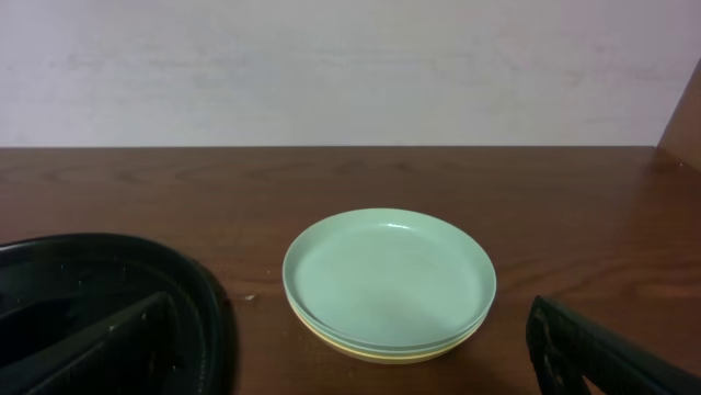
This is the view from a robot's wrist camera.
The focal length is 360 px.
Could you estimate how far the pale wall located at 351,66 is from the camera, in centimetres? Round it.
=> approx. 56 cm
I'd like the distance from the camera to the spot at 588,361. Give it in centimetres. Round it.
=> approx. 7 cm
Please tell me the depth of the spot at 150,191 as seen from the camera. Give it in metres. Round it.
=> approx. 0.49 m
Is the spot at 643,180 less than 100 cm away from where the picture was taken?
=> yes
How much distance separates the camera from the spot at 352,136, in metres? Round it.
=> approx. 0.62 m
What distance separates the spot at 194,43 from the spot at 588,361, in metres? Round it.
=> approx. 0.61 m
